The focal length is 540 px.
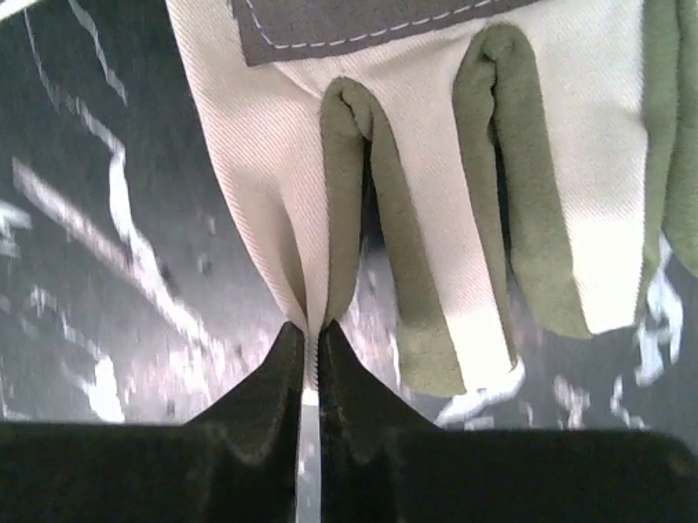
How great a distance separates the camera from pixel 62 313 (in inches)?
6.51

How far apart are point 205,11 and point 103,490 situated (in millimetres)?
110

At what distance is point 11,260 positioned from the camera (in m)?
0.157

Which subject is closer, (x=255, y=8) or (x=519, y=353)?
(x=255, y=8)

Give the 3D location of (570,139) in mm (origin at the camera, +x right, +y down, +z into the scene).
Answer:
(52, -29, 129)

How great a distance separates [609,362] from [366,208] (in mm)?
90

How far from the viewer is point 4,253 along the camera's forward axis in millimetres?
156

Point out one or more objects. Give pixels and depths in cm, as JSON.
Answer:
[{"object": "glove", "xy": [434, 201], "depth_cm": 13.4}]

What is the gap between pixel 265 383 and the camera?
95 millimetres

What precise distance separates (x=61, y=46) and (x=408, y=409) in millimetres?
118

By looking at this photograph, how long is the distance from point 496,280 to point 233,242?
7.2cm

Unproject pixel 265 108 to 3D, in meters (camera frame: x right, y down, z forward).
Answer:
(-0.020, -0.036, 0.124)

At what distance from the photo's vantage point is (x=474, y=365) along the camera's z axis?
0.147 metres

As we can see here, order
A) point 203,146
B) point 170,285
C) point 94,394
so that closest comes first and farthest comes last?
point 203,146 → point 170,285 → point 94,394

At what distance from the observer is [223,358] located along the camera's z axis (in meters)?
0.172

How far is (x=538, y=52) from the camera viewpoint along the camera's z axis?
0.125 metres

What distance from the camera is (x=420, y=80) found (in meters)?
0.129

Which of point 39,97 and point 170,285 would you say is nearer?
point 39,97
